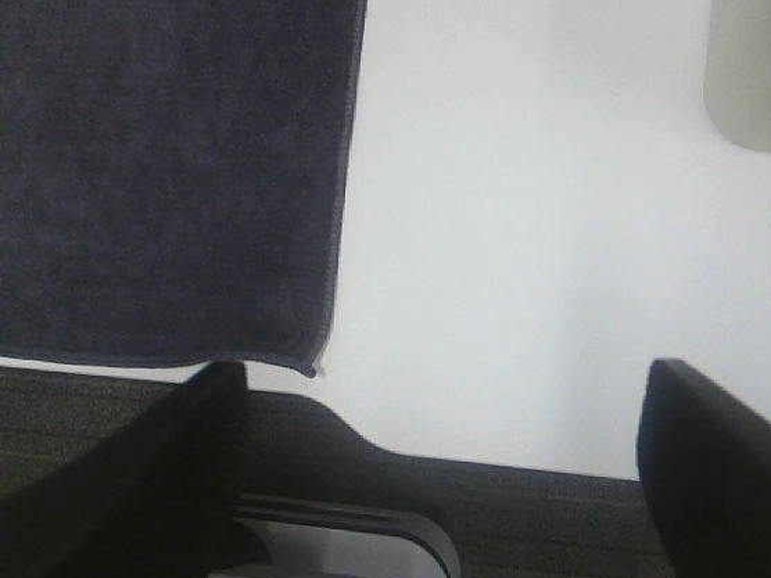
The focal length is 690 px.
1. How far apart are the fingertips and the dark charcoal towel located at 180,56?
About 36.7 cm
